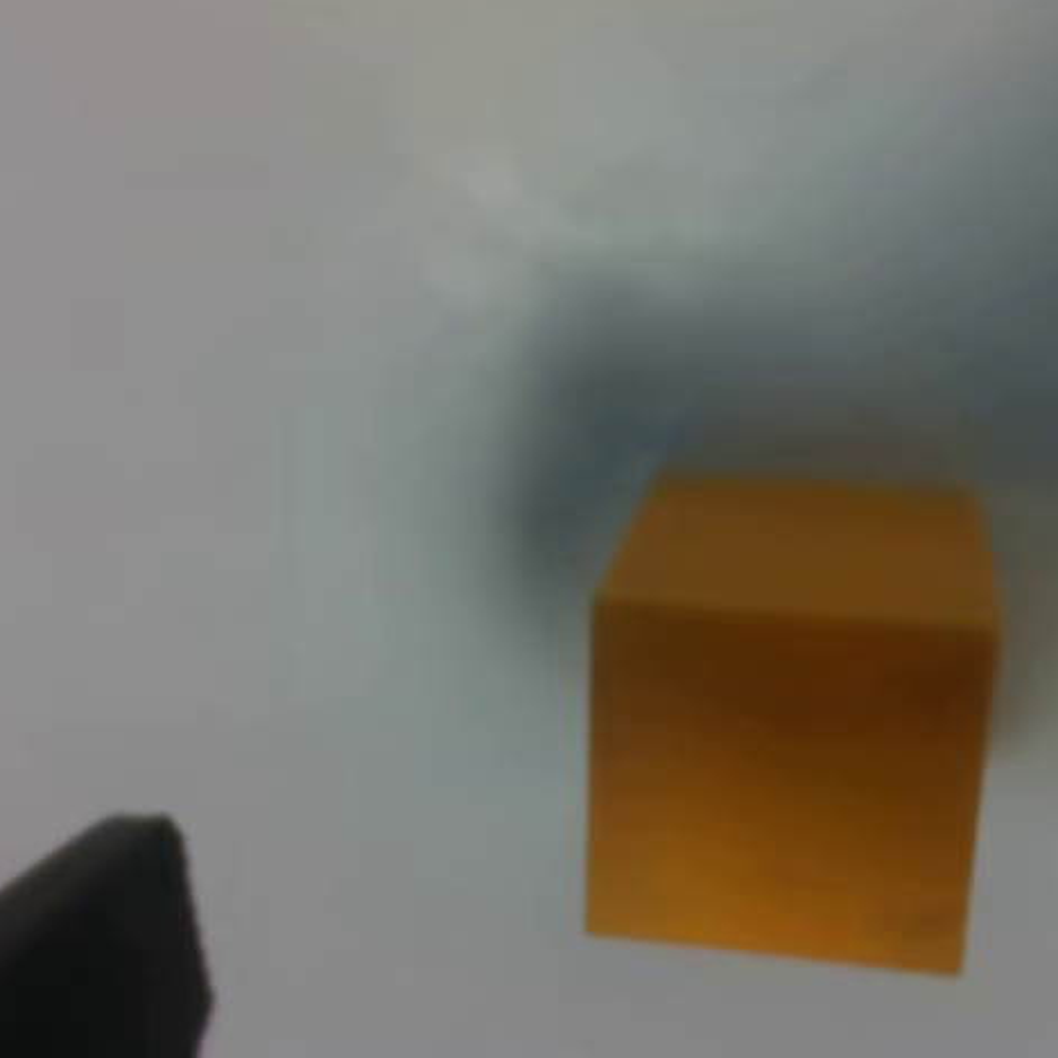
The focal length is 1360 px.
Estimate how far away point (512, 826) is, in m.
0.185
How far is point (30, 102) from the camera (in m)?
0.163
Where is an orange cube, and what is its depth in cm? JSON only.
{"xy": [794, 722], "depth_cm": 13.7}
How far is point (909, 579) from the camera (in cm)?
14.3
